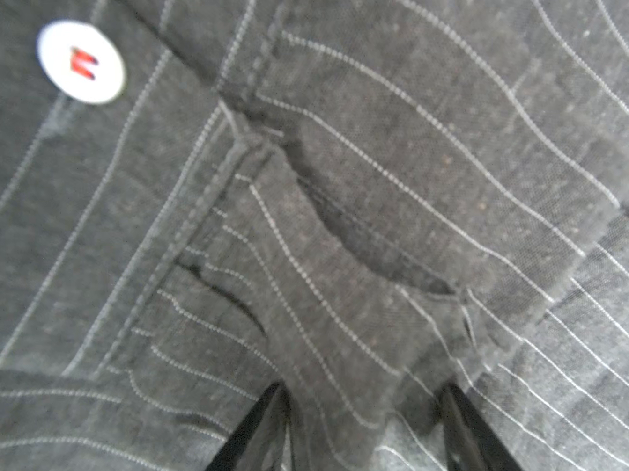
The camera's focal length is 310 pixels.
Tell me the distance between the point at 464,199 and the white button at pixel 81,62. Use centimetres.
9.8cm.

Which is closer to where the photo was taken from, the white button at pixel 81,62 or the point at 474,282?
The white button at pixel 81,62.

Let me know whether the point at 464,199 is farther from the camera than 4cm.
Yep.

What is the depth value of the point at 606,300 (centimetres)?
10.0cm.

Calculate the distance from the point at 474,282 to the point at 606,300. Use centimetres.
5.5cm.

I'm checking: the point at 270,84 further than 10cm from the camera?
Nope.

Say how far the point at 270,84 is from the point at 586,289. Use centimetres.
12.3cm.

